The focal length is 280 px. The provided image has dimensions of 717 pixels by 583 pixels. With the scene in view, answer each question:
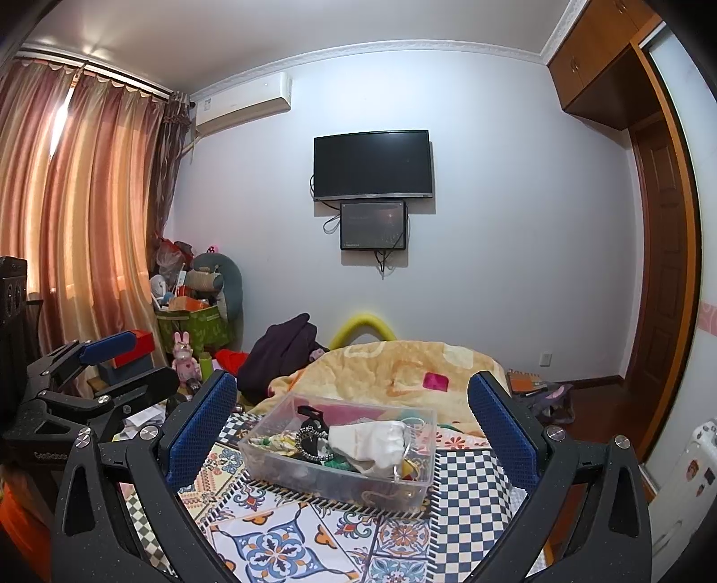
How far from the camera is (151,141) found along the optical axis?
153.3cm

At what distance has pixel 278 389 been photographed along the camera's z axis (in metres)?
0.856

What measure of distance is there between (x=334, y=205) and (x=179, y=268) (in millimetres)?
1259

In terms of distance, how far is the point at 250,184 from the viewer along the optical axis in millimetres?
1807

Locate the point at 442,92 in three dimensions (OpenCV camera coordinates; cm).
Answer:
(62.1, -137.3, 139.9)

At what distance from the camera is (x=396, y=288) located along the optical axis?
1.702m

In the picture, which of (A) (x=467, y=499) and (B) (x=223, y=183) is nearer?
(A) (x=467, y=499)

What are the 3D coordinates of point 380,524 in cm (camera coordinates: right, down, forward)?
(3.7, 28.2, 25.7)

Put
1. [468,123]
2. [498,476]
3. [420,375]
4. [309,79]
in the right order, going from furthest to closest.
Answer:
[309,79]
[468,123]
[420,375]
[498,476]

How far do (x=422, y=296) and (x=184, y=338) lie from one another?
1354mm

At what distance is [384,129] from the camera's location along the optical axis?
60.73 inches

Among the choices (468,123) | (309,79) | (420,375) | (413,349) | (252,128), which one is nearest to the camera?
(420,375)

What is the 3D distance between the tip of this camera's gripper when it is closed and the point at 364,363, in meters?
0.853

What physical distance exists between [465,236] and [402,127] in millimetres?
804

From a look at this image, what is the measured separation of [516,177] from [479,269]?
0.655 metres

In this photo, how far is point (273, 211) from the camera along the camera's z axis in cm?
179.7

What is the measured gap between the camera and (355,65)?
1.488 metres

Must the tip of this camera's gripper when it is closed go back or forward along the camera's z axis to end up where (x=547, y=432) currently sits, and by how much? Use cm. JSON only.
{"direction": "back", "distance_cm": 6.1}

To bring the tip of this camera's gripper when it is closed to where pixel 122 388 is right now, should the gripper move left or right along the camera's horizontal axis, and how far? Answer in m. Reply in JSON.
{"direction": "left", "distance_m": 0.119}

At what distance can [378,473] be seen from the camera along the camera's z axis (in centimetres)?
25.7

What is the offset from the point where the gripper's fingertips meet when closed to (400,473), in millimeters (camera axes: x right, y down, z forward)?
(55, 161, 133)

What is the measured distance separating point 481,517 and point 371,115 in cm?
197.0

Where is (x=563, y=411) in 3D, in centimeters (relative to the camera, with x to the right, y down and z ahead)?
(126.8, 67.4, 117.3)

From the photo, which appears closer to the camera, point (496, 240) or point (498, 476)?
point (498, 476)

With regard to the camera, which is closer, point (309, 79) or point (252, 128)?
point (309, 79)

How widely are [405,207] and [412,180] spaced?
0.172 m

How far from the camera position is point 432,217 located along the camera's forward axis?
62.10 inches
